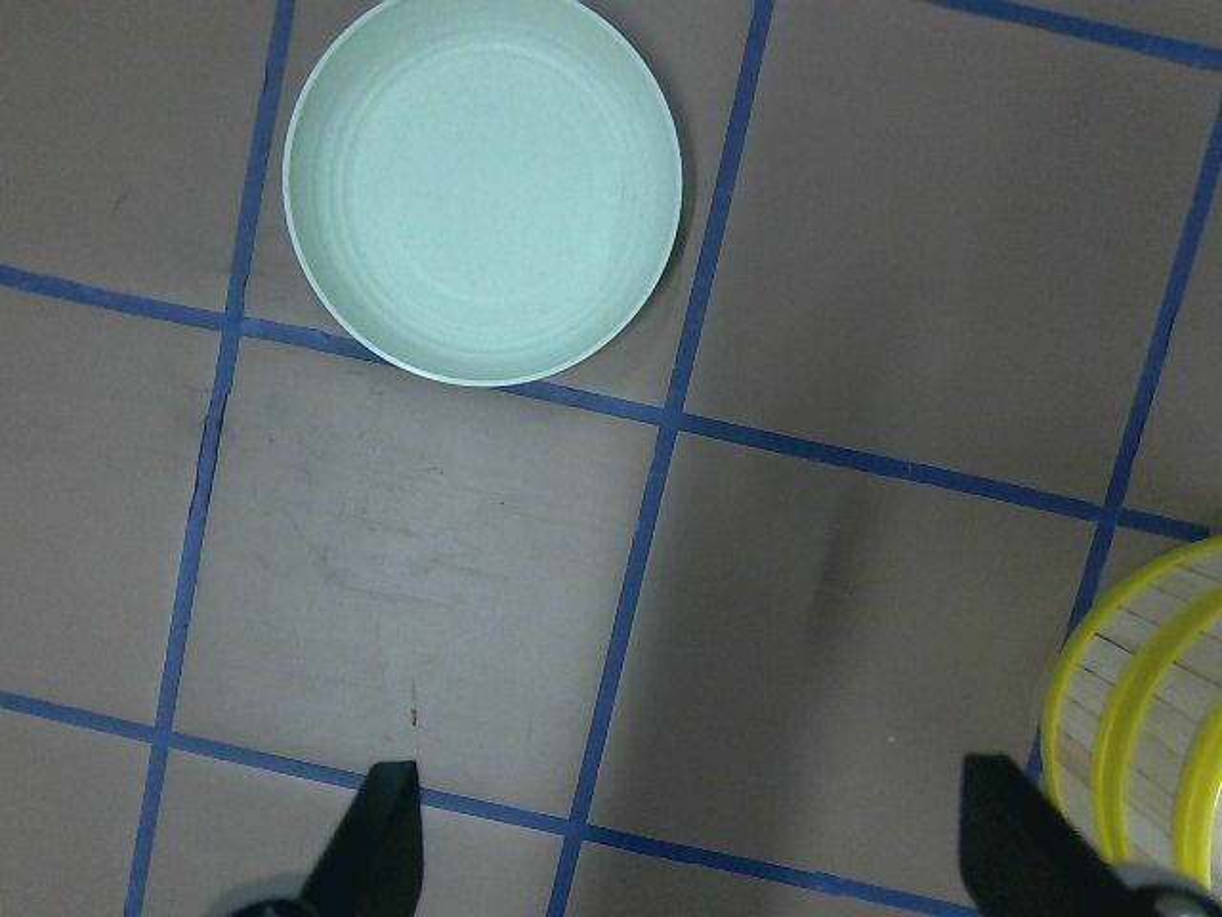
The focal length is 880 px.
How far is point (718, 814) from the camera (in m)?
0.50
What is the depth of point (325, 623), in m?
0.49
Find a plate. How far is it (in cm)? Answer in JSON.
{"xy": [485, 170], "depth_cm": 46.2}
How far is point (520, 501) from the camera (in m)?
0.48
